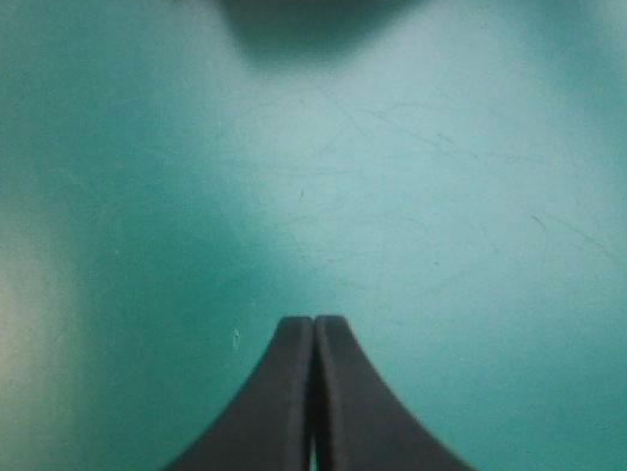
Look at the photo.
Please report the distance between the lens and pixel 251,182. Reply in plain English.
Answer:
The depth is 0.268 m.
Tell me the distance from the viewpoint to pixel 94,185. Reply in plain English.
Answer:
Around 0.260 m.
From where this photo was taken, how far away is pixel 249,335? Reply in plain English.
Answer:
Roughly 0.269 m.
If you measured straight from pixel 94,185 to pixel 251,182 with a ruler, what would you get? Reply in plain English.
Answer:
Best guess: 0.068 m.
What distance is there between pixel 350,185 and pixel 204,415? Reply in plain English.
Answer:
Estimated: 0.121 m.
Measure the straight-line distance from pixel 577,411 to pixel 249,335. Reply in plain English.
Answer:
0.160 m
